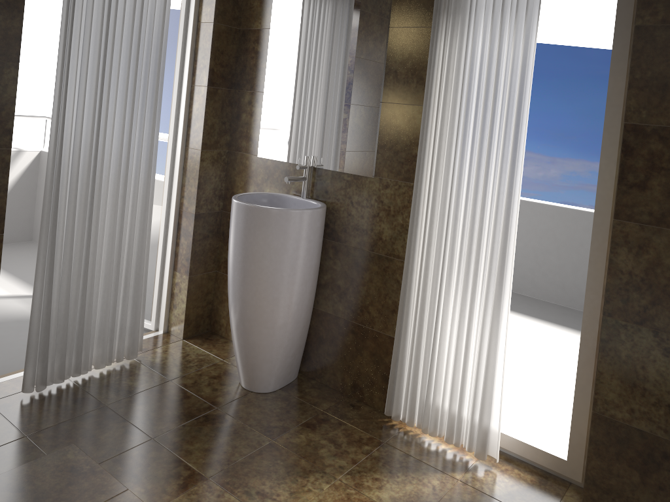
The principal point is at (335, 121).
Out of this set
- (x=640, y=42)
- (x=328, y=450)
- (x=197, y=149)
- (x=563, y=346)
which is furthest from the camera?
(x=563, y=346)

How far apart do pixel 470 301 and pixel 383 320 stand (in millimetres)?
481

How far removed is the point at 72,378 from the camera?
8.63 feet

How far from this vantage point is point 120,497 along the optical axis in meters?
1.72

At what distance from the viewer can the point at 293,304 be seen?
2.60m

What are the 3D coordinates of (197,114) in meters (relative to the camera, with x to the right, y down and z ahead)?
(-0.78, -0.04, 3.18)

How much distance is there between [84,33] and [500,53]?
1.80 metres

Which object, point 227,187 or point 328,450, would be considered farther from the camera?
point 227,187

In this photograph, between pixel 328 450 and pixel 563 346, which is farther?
pixel 563 346

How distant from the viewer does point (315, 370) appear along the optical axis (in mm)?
2852

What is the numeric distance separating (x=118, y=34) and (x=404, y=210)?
5.13 ft

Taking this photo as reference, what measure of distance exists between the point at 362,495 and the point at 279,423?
529 millimetres

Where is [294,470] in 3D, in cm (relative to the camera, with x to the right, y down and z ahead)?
(-15, 132, 213)

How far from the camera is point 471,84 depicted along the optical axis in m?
2.39

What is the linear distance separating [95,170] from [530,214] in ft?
11.7

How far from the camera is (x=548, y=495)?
213 cm

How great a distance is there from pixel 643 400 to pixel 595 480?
0.37m

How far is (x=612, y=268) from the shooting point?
81.3 inches

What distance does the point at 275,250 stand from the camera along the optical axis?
2.54m

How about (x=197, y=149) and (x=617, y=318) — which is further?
(x=197, y=149)

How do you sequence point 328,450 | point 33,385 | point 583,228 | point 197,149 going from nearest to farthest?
point 328,450 → point 33,385 → point 197,149 → point 583,228

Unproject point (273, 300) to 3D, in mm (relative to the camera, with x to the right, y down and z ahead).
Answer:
(-280, 812, 2559)

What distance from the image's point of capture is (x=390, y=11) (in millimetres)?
2687
